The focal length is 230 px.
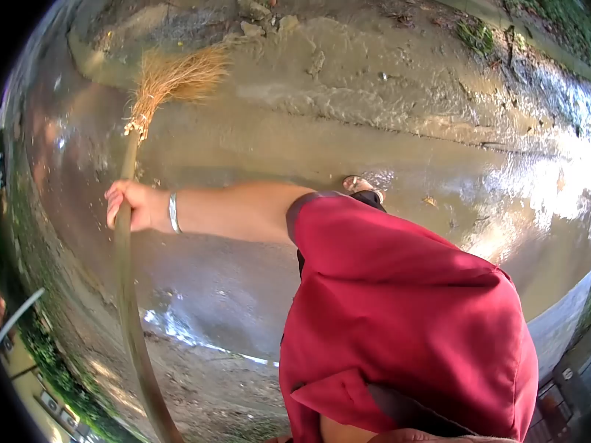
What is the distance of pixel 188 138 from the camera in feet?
4.13

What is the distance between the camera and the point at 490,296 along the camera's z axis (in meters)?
0.09

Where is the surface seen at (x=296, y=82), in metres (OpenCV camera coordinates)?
(-0.015, -0.772, 1.102)

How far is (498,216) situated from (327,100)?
60.73 inches

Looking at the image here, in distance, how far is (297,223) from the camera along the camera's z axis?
26.5 centimetres

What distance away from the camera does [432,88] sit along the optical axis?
1.03m

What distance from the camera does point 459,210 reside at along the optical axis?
1254 millimetres

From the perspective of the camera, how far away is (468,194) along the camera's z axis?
120.3 centimetres

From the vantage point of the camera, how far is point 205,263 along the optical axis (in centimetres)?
155.4

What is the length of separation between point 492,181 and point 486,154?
8.52 inches

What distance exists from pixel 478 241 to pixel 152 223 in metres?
1.89

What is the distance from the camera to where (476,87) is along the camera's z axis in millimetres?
968

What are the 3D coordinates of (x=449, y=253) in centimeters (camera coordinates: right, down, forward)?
(11.6, 2.5, 14.3)

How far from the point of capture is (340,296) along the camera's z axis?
0.634ft

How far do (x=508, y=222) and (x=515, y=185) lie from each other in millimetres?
320

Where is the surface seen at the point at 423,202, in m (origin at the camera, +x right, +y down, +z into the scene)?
(0.759, -0.118, 1.209)

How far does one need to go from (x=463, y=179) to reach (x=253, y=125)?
136.1cm
